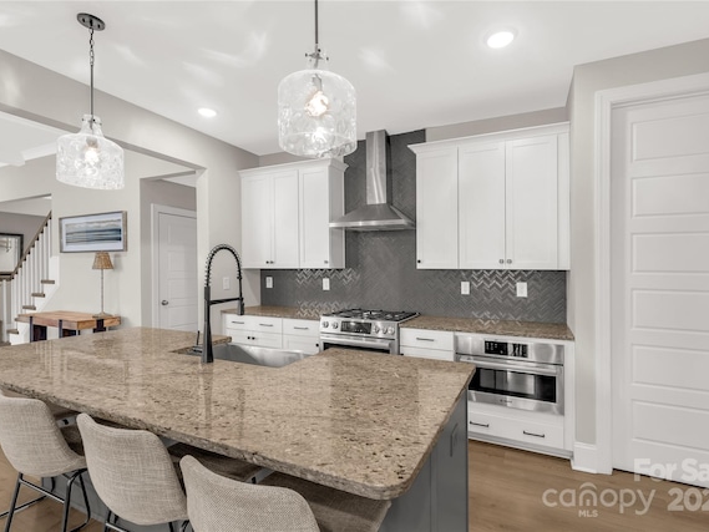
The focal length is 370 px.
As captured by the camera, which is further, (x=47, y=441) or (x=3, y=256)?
(x=3, y=256)

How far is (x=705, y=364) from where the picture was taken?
224cm

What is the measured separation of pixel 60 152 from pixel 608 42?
336 centimetres

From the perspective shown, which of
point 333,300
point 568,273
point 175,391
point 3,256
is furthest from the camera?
point 3,256

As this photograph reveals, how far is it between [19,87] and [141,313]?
104 inches

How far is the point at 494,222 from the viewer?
3093 mm

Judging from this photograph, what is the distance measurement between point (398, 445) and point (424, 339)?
218 cm

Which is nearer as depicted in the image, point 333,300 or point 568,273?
point 568,273

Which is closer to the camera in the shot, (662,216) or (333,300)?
(662,216)

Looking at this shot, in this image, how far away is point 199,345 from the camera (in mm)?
2183

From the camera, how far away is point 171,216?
4905mm

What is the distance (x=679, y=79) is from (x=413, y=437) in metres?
2.79

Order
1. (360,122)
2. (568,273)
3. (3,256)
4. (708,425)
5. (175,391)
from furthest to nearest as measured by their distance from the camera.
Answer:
(3,256), (360,122), (568,273), (708,425), (175,391)

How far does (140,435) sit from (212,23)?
2149 mm

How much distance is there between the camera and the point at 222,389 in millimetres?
1444

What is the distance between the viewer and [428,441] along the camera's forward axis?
98 cm

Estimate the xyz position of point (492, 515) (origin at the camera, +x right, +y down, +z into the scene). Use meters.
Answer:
(0.79, 1.42, 2.08)

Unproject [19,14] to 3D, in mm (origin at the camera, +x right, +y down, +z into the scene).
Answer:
(-1817, -1366, 2050)

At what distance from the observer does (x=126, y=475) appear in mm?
1149

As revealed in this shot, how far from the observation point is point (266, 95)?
2.99m

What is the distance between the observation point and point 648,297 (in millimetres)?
2387

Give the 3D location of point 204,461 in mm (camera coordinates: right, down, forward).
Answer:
(-544, 713, 1360)

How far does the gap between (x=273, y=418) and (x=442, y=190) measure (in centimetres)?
267
